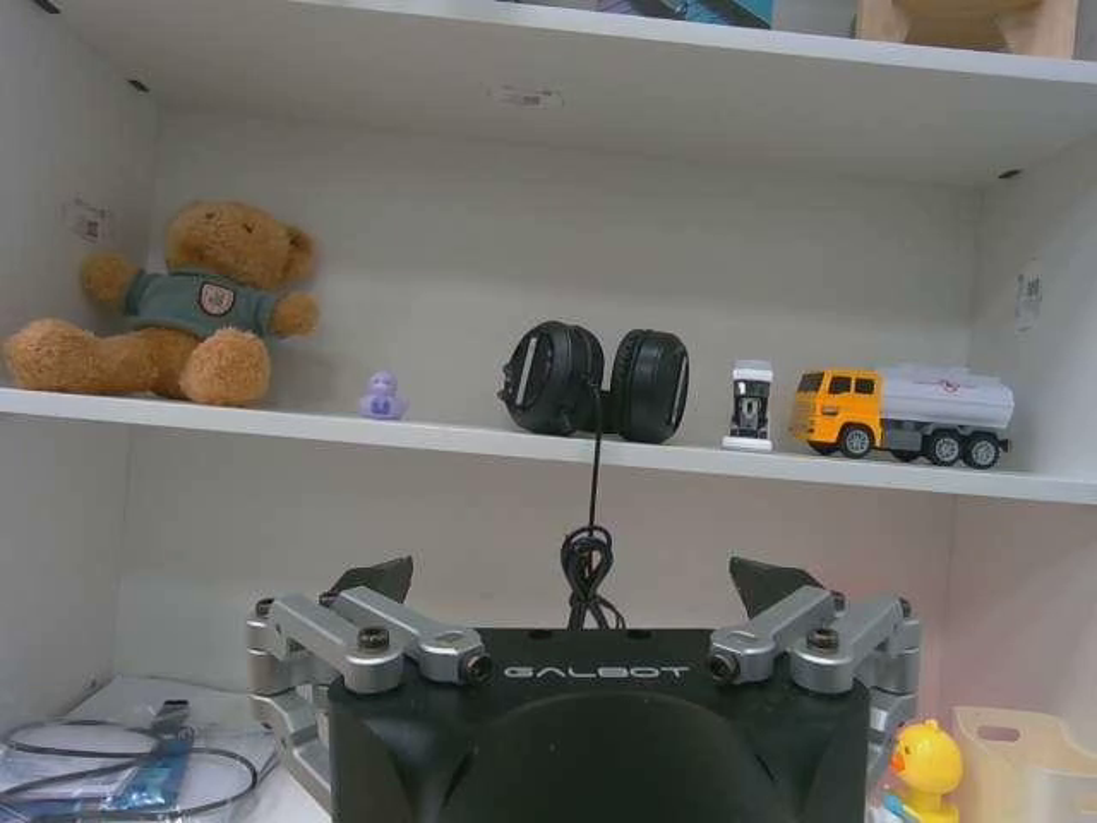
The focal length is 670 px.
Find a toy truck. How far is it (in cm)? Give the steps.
Pixel: (943, 415)
Edges: (796, 403), (1008, 422)
Size in the image = √((1008 − 796)² + (422 − 403)²) = 213 px
Physical size ≈ 19.9 cm
Depth = focal length × physical size ÷ size in the image = 670 × 19.9 ÷ 213 = 62.6 cm
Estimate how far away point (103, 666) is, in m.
0.736
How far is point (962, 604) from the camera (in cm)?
75.4
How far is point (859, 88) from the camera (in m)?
0.579
